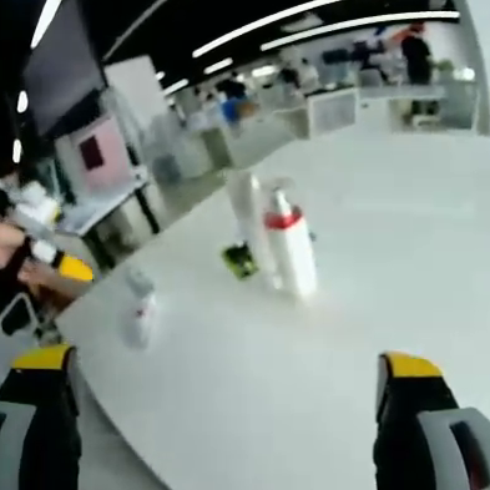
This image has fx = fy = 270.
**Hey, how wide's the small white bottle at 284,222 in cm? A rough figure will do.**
About 5 centimetres.

